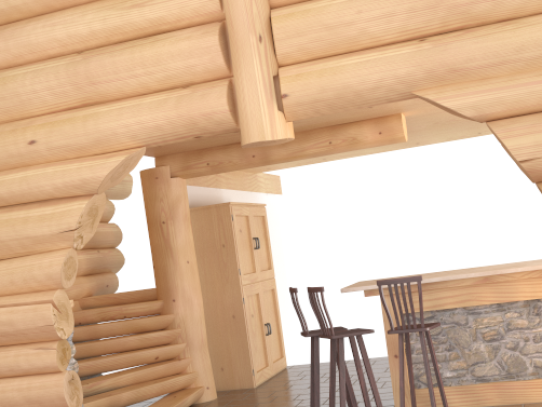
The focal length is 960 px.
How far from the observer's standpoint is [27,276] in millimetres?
8476

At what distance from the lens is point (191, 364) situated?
11.5 meters

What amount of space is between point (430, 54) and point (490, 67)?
1.50 feet

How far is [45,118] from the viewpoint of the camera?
27.7 feet

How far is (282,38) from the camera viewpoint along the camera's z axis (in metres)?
7.88

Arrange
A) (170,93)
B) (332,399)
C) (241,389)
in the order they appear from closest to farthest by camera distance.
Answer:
1. (170,93)
2. (332,399)
3. (241,389)

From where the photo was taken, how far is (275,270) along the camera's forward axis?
1658 centimetres

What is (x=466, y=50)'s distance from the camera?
752 cm

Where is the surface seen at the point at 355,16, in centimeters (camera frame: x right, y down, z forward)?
(65, -145, 773)

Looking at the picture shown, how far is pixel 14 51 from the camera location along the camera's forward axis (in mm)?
8536

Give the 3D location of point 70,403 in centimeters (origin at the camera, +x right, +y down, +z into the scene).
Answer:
(-178, 178, 832)

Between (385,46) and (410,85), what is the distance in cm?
38

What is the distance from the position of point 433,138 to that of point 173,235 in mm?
4889

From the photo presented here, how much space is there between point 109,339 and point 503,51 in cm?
583

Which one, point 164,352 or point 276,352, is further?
point 276,352

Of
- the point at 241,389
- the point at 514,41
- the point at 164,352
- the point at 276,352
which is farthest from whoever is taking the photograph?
the point at 276,352

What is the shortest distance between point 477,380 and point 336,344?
1362mm

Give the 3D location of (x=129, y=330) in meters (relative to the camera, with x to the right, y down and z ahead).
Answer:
(-1.70, 1.53, 11.35)

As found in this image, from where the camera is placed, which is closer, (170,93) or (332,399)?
(170,93)

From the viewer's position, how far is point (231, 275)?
12267 mm

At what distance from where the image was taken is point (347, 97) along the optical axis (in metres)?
7.79

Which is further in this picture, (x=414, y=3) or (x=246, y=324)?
(x=246, y=324)

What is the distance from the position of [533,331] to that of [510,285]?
0.49m
